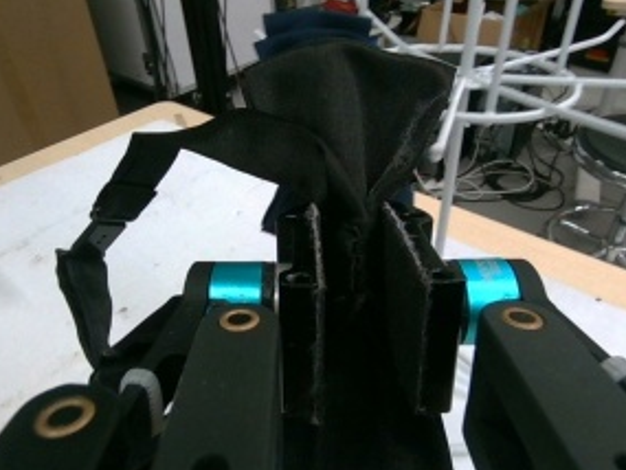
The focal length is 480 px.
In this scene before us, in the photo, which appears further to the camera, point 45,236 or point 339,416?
point 45,236

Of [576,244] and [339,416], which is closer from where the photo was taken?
[339,416]

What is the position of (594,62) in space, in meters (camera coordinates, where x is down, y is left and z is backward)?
(-0.896, -1.457, -2.478)

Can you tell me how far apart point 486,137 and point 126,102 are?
5.711 ft

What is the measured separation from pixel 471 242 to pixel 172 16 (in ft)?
5.598

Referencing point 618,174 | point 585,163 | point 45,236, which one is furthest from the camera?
point 585,163

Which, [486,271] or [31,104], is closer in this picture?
[486,271]

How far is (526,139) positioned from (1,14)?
76.72 inches

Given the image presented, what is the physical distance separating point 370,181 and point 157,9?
1.475 metres

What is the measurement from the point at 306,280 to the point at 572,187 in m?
1.798

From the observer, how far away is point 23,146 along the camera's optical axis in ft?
6.090

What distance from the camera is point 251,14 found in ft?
8.139

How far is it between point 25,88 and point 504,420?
7.028 feet

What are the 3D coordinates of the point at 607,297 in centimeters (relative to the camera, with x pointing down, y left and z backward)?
(5.2, -24.6, -40.4)

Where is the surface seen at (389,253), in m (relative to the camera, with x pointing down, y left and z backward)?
(0.004, -0.015, -0.091)

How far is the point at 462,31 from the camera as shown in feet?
7.375

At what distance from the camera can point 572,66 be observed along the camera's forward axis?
8.404 ft

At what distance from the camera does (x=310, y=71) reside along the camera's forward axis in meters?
0.085

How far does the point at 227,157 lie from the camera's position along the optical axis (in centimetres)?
9.4

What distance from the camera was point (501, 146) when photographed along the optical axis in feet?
5.598

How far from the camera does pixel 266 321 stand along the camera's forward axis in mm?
68

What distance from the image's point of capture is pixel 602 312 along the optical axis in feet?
1.207

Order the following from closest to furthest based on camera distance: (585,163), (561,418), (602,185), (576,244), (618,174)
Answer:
1. (561,418)
2. (618,174)
3. (585,163)
4. (576,244)
5. (602,185)
